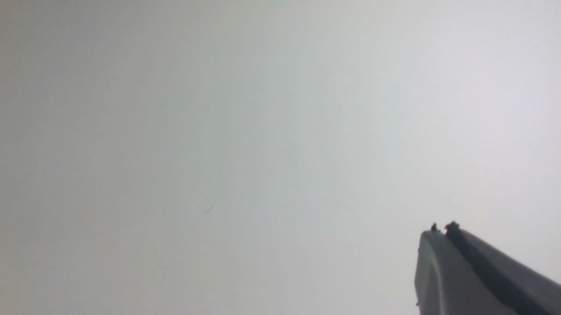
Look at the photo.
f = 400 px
Q: What distance is pixel (x=543, y=209) from the camera at? Roughly is fine.
A: Roughly 42 centimetres.
Q: How much distance separates the camera from pixel (x=271, y=79)? Roughly is fine.
A: Roughly 43 centimetres.
Q: What distance separates pixel (x=370, y=208) from the camera? Roughly is fine.
A: Roughly 42 centimetres.
Q: How far does pixel (x=126, y=171) lie from the point of view of this shot? Roughly is fine.
A: Roughly 42 centimetres.
Q: Find the depth of pixel (x=136, y=264). Roughly is fine.
A: Roughly 41 centimetres.
Q: What's the depth of pixel (x=211, y=197) in this frame? Roughly is fine.
A: Roughly 42 centimetres.
